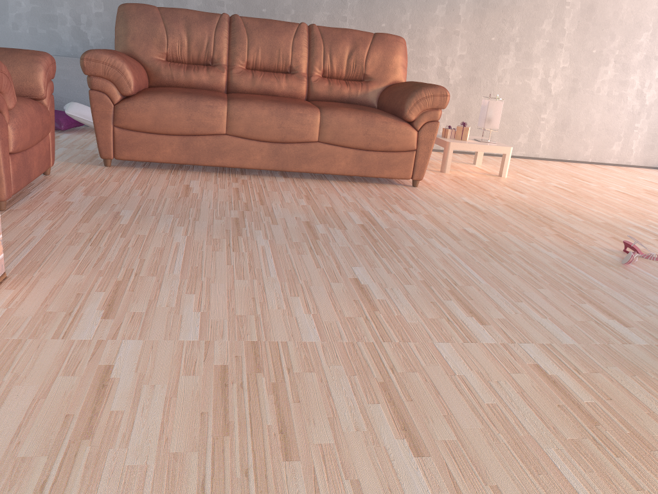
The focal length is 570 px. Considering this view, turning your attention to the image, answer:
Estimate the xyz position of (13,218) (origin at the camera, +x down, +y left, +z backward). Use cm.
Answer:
(-12, 127, -230)

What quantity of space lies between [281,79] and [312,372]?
2932 millimetres

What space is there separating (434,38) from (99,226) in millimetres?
3850

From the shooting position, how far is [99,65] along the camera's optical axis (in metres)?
3.15

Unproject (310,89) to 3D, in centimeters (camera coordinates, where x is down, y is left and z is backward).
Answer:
(-111, 13, -400)

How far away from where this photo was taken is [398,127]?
3.56 metres

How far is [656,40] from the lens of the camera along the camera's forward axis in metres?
5.53

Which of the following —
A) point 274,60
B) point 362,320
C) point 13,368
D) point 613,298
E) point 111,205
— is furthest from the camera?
point 274,60

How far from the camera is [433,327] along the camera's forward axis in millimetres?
1741

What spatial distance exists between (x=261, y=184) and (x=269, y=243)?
1075mm

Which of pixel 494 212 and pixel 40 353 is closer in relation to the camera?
pixel 40 353

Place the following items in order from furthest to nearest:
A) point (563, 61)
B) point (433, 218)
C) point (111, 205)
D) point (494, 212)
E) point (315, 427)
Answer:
point (563, 61)
point (494, 212)
point (433, 218)
point (111, 205)
point (315, 427)

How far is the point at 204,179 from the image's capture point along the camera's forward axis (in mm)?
3331

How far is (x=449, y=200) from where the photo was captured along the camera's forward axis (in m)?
3.48

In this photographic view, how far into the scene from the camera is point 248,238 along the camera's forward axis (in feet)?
7.76

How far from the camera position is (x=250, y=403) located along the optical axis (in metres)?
1.27

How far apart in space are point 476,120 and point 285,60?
7.48 feet

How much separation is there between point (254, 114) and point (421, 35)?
243 centimetres

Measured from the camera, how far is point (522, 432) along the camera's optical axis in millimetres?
1269

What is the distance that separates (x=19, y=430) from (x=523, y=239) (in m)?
2.34

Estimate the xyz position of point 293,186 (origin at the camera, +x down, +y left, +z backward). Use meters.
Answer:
(-0.36, 0.21, -3.40)

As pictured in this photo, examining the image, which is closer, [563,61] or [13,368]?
[13,368]

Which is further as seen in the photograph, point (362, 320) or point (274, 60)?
point (274, 60)
